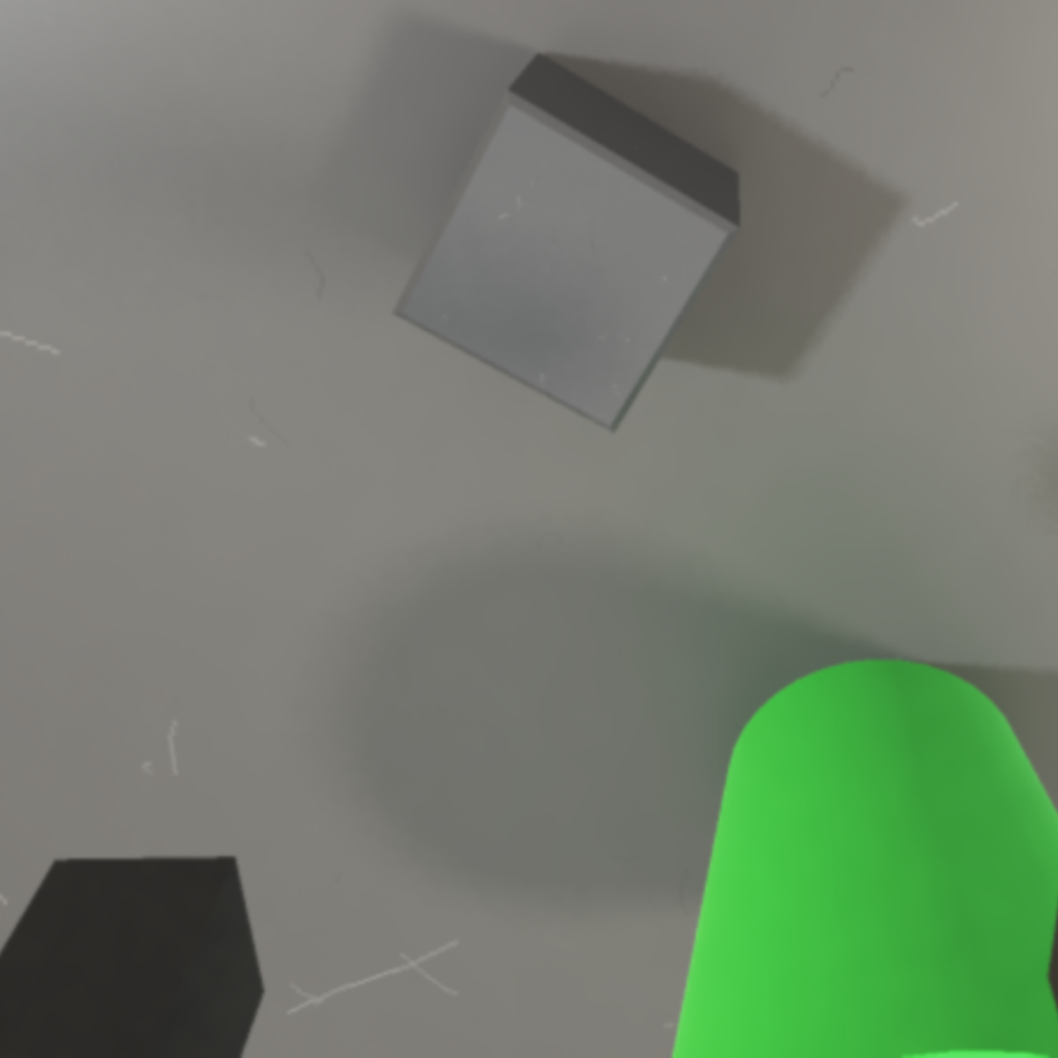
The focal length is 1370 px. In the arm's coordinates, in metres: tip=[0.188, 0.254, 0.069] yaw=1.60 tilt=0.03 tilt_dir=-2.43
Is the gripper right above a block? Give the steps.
Block: at (574, 244)
Spot straight below the gripper: (692, 356)
Gap right in the image ≈ -0.014 m
Gap up in the image ≈ 0.027 m
Image right, in the arm's axes = (cos(yaw), sin(yaw)) = (cos(1.60), sin(1.60)) = (-0.029, 1.000)
Image up, in the arm's axes = (-sin(yaw), cos(yaw)) = (-1.000, -0.029)
Move = gap right * image right + gap up * image up = -0.014 * (-0.029, 1.000) + 0.027 * (-1.000, -0.029) = (-0.027, -0.015) m
New position = tip + move = (0.188, 0.254) + (-0.027, -0.015) = (0.161, 0.239) m
Distance to move = sqrt((-0.027)^2 + (-0.015)^2) = 0.031 m
Lined up (within 0.02 m)? 0.031 >= 0.02, so no
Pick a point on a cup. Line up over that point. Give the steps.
Cup: at (878, 880)
Spot straight below the gripper: (692, 356)
Gap right in the image ≈ 0.027 m
Gap up in the image ≈ -0.051 m
Image right, in the arm's axes = (cos(yaw), sin(yaw)) = (cos(1.60), sin(1.60)) = (-0.029, 1.000)
Image up, in the arm's axes = (-sin(yaw), cos(yaw)) = (-1.000, -0.029)
Move = gap right * image right + gap up * image up = 0.027 * (-0.029, 1.000) + (-0.051) * (-1.000, -0.029) = (0.050, 0.028) m
New position = tip + move = (0.188, 0.254) + (0.050, 0.028) = (0.238, 0.282) m
Distance to move = sqrt(0.050^2 + 0.028^2) = 0.057 m
Lined up to begin with (within 0.02 m)? 0.057 >= 0.02, so no
